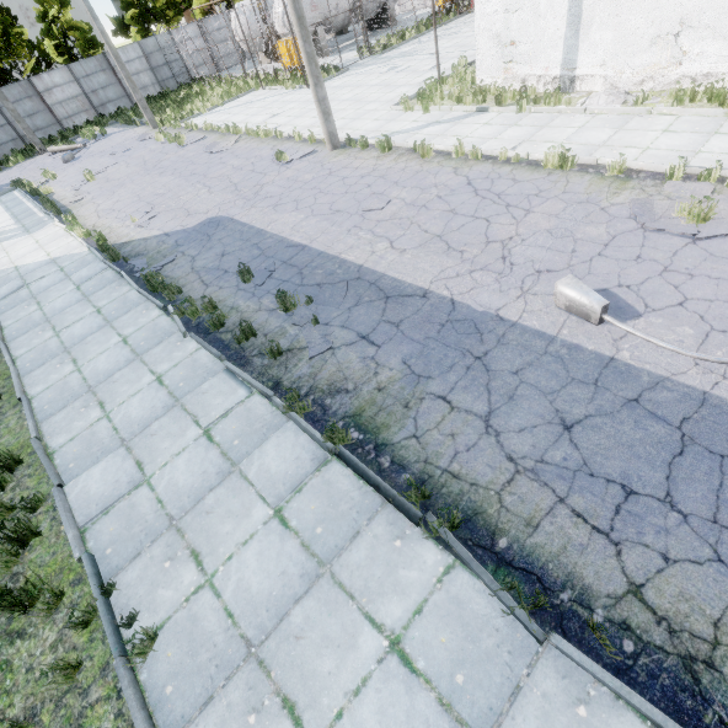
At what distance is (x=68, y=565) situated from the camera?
16.9 feet

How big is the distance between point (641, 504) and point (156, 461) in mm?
6292

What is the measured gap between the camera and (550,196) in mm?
8507

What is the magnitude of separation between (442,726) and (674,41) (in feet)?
50.7

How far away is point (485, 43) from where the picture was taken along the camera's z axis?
44.3ft

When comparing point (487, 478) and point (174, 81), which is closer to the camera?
point (487, 478)

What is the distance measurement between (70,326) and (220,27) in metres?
39.7

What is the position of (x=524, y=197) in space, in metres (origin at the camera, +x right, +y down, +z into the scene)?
(3.60, -3.74, 8.73)

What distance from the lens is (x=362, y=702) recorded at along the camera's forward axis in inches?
137

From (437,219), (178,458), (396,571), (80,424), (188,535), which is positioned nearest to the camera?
(396,571)

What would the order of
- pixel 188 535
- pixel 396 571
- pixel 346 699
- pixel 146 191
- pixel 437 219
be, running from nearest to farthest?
1. pixel 346 699
2. pixel 396 571
3. pixel 188 535
4. pixel 437 219
5. pixel 146 191

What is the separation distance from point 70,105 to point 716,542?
4391cm

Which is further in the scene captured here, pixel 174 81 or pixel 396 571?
pixel 174 81

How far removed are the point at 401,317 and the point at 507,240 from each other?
2864mm

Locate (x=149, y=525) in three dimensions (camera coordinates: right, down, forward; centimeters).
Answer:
(-282, 213, 525)

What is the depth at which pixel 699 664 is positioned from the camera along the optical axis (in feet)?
10.2

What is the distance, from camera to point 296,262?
9.13 metres

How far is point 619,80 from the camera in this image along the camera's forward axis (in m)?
11.5

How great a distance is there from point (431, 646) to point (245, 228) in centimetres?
1067

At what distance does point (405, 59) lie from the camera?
2194cm

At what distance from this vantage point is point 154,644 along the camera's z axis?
422cm

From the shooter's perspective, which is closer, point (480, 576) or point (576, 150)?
point (480, 576)

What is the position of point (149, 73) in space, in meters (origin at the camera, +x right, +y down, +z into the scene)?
(-18.05, -24.54, 33.74)
